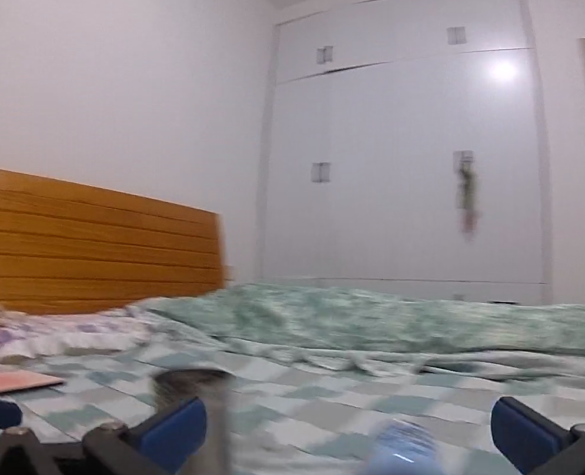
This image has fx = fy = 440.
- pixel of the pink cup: no pink cup in view
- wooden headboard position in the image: (56, 254)
